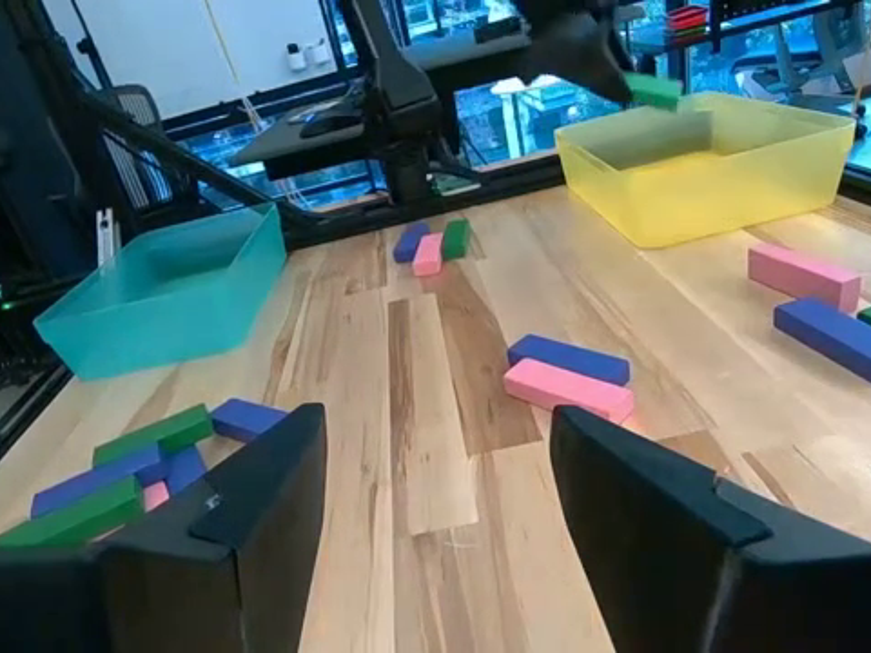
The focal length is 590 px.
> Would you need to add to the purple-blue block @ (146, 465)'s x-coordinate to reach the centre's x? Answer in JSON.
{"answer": "yes"}
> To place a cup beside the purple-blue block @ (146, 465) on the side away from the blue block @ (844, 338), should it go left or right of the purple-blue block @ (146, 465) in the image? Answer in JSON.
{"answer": "left"}
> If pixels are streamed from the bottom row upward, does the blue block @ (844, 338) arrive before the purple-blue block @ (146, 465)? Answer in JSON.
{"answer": "no"}
